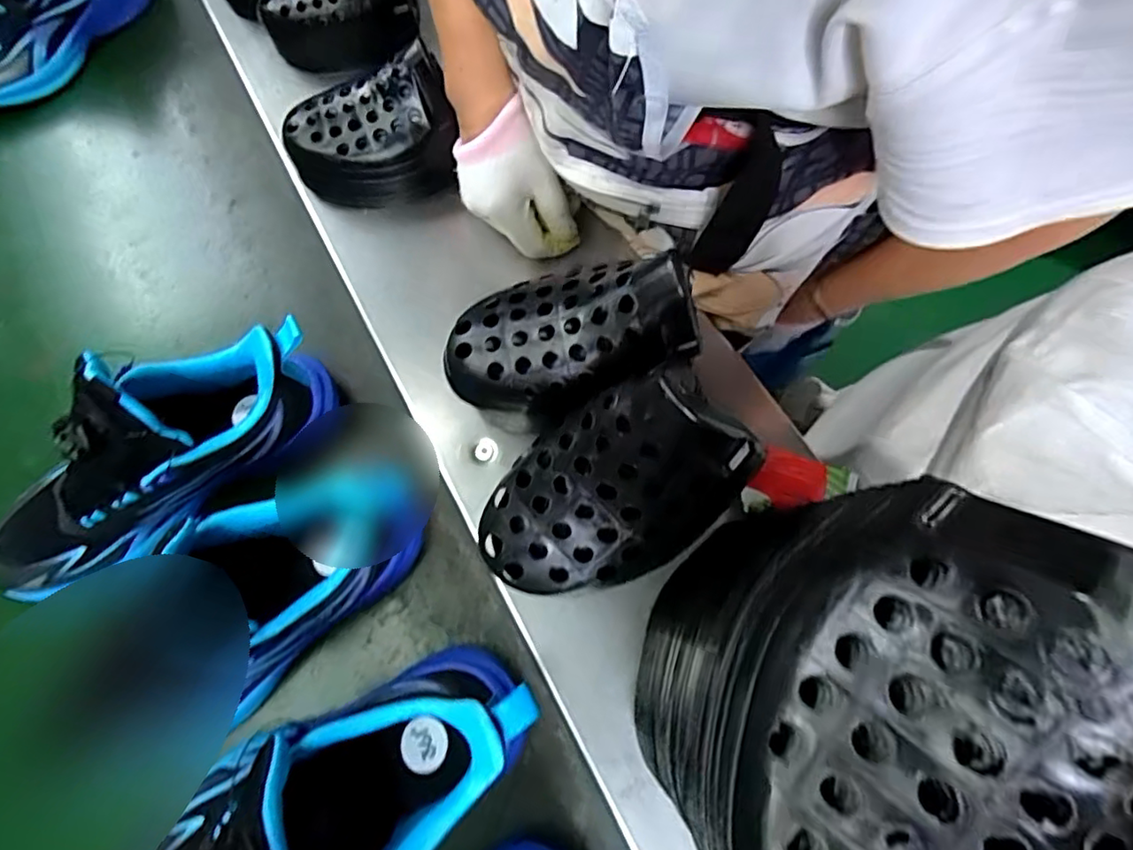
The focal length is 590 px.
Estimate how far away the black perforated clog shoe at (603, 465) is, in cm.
27.8
